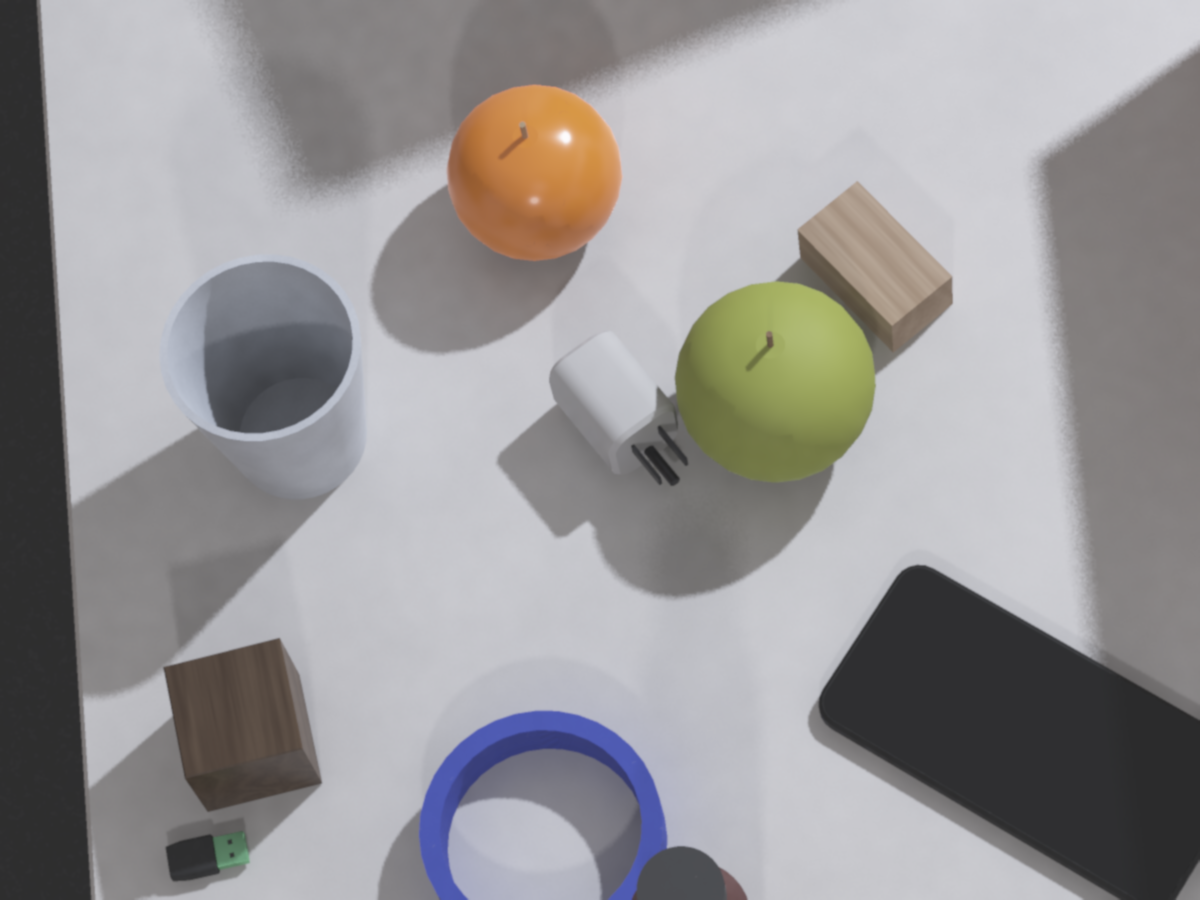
The distance separating the cube at (242, 725) and the block at (875, 266) is roughly 0.31 m.
The camera is separated from the cube at (242, 725) by 1.36 m.
The image puts the block at (875, 266) at a depth of 1.43 m.
The camera sees the charger at (617, 406) at a depth of 1.41 m.
